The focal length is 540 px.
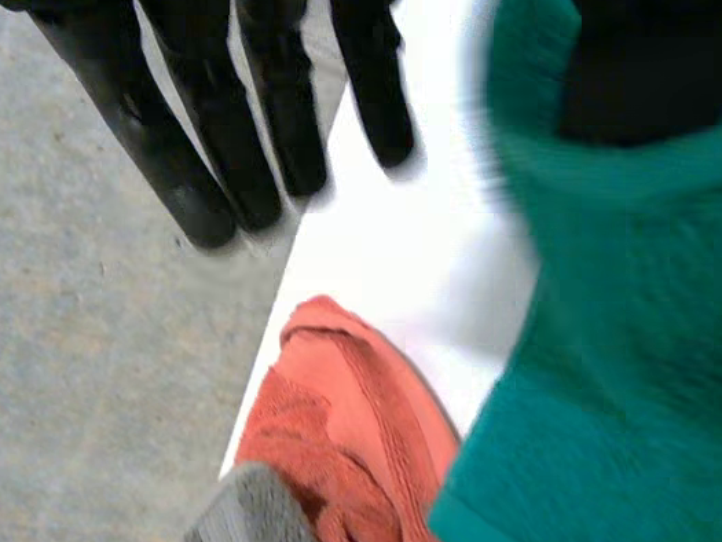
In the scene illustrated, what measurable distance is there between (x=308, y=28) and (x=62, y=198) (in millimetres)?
264

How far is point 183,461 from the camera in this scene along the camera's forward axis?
0.500 m

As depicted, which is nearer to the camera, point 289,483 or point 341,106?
point 289,483

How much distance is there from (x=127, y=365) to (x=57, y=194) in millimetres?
154

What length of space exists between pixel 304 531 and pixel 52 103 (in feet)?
1.263

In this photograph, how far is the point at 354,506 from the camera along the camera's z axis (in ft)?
0.754

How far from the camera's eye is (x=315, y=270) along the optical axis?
1.445 feet

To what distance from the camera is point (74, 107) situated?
43.2cm

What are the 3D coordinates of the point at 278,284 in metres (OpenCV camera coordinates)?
(-0.079, 0.013, 0.520)

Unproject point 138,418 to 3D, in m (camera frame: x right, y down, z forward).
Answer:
(-0.199, 0.132, 0.478)

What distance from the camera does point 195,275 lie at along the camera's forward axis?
0.486 meters

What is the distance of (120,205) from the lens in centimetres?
45.3

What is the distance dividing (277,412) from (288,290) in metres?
0.208

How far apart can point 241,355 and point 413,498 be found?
32.6cm

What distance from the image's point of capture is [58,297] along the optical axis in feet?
1.447

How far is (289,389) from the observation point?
0.963ft

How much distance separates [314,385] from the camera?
28.4 centimetres

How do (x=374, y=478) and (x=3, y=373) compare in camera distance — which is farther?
(x=3, y=373)

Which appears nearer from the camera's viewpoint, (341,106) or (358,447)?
(358,447)

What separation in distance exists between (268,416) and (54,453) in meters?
0.277

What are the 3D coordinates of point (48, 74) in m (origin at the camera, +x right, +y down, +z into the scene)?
(-0.243, -0.153, 0.421)
